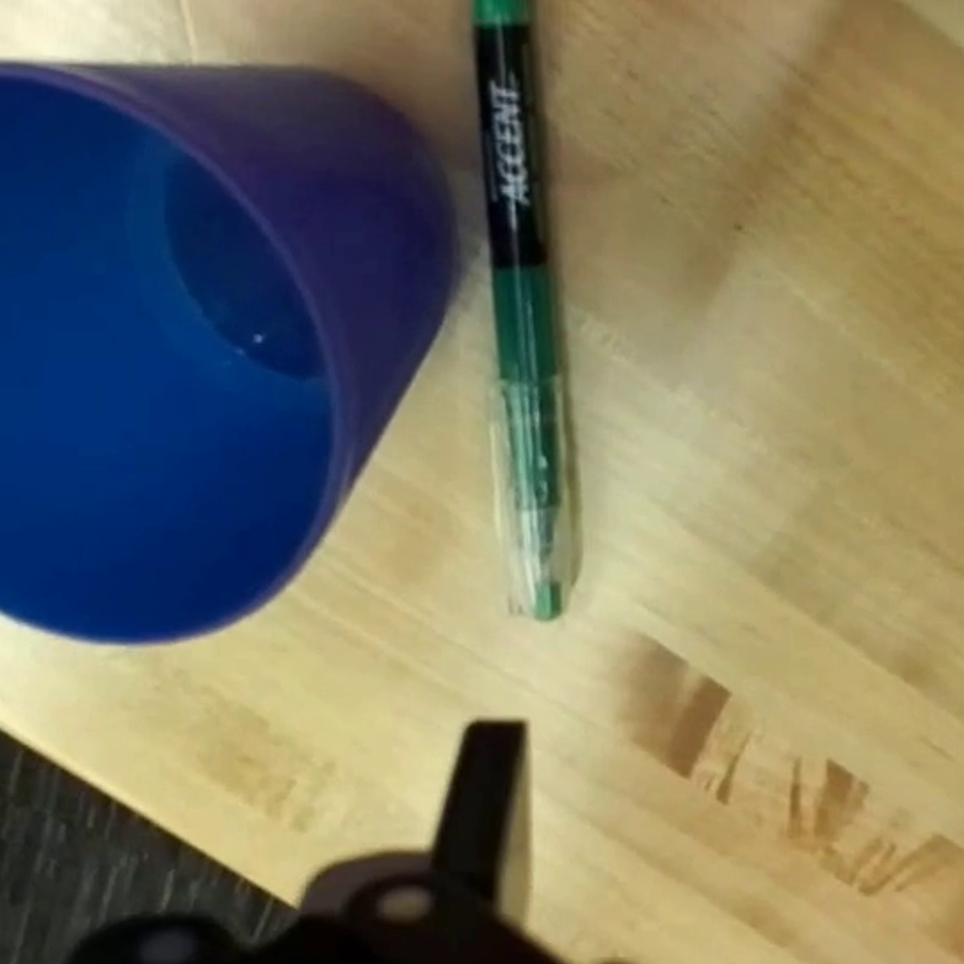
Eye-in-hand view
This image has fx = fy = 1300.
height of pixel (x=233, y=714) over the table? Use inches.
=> 0
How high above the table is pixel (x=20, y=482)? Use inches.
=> 3
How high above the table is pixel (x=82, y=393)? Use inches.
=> 2
